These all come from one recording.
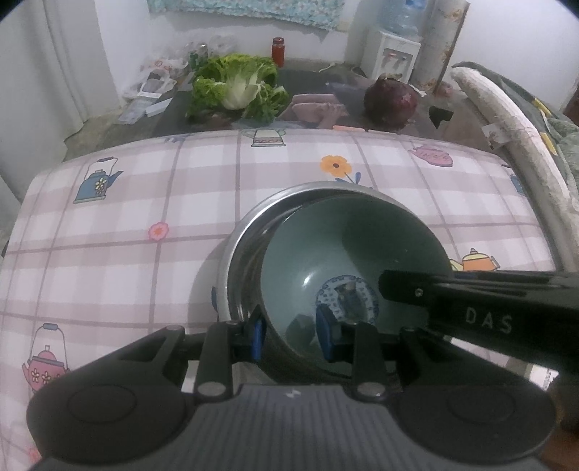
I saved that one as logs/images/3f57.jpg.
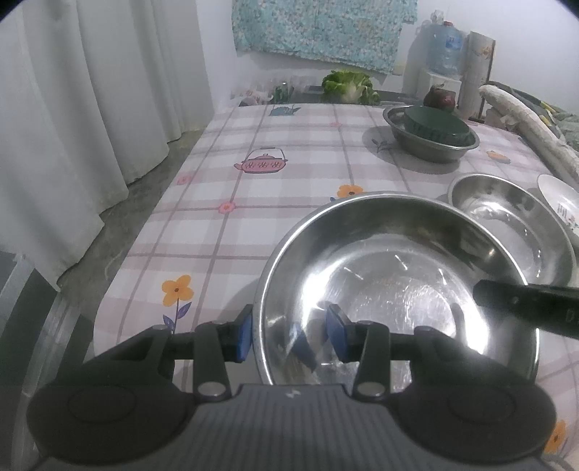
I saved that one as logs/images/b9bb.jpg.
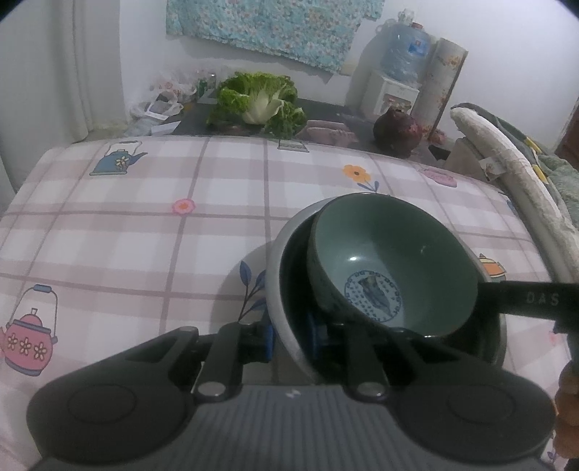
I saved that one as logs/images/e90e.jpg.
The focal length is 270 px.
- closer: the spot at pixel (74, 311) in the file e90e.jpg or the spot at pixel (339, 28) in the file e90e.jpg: The spot at pixel (74, 311) in the file e90e.jpg
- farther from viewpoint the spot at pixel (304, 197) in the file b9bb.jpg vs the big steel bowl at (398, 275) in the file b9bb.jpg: The spot at pixel (304, 197) in the file b9bb.jpg
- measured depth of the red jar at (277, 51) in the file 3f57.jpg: 52.9 inches
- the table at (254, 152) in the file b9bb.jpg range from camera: 15.6 inches
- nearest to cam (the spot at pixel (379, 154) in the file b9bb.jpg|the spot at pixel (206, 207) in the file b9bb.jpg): The spot at pixel (206, 207) in the file b9bb.jpg
